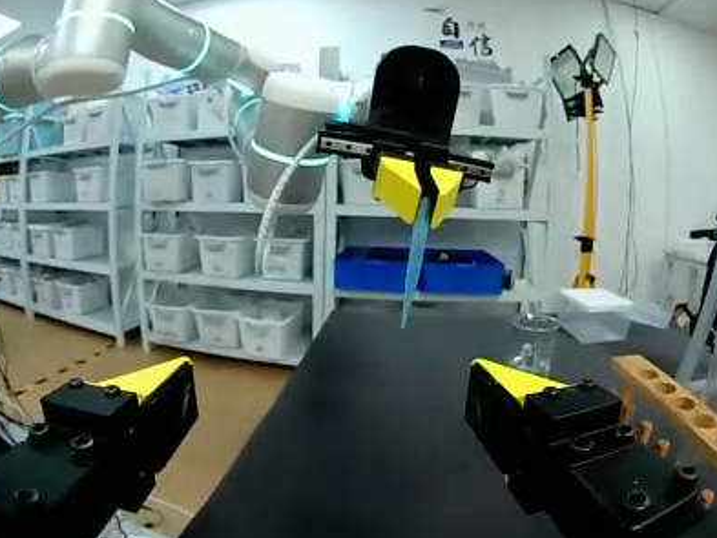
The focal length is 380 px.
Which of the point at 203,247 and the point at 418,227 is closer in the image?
the point at 418,227

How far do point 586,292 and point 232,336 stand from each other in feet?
6.070

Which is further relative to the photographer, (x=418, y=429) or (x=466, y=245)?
(x=466, y=245)

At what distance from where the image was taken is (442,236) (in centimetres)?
240.5

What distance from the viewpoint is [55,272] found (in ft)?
8.117

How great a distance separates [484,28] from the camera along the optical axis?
212.2cm

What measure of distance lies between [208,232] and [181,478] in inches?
68.46

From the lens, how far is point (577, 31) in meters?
2.030

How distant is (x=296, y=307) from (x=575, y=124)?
212.3cm

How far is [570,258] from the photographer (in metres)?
2.274

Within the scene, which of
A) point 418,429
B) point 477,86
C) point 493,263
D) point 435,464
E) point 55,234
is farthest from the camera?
point 55,234

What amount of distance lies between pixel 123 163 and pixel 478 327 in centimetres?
243.7

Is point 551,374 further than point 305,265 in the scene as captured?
No

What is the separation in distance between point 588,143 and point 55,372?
3.150m

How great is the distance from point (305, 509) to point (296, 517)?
10 mm

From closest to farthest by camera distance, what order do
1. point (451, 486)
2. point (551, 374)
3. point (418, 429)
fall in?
point (451, 486) < point (418, 429) < point (551, 374)

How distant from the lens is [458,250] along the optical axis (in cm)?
235.2

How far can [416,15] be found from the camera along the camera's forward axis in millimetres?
2161

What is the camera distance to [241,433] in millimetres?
1505

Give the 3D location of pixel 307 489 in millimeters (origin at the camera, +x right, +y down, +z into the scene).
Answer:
(-37, 174, 264)

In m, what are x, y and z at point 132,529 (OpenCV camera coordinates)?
(-0.577, 0.722, 0.719)

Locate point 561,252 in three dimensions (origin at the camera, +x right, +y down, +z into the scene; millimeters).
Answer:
(1329, -79, 2280)

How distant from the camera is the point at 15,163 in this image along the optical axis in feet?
7.855
